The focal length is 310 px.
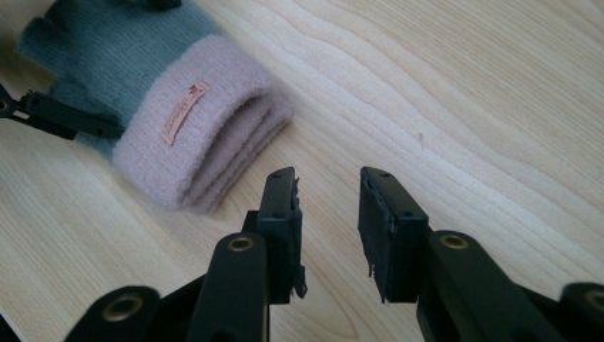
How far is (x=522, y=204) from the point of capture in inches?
6.29

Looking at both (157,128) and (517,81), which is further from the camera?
(517,81)

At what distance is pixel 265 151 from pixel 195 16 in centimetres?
9.2

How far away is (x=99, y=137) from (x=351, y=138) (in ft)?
0.452

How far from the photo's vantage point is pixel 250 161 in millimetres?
170

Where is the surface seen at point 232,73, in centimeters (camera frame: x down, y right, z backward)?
(-4.5, -3.2, -14.4)

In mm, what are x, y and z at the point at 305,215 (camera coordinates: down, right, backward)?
(24, 2, -165)

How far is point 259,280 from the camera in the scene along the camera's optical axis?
5.8 cm

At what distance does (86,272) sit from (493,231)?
0.216 m

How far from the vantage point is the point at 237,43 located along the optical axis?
0.190 meters

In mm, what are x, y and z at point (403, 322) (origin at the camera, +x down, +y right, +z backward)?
(74, 50, -151)

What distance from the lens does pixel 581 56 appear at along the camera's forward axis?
0.574ft

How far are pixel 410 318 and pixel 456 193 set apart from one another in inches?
2.67

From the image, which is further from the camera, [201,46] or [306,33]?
[306,33]

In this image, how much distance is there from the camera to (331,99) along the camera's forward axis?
7.03 inches

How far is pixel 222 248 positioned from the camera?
0.067 meters

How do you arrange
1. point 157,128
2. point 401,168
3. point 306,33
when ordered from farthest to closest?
point 306,33 > point 401,168 > point 157,128

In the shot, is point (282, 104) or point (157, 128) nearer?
point (157, 128)

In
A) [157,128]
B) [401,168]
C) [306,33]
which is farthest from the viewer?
[306,33]

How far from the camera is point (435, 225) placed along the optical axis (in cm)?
16.0

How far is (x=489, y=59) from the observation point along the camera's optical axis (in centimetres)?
17.8

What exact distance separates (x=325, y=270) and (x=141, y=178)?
0.100 m

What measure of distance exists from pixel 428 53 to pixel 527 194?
0.311 feet
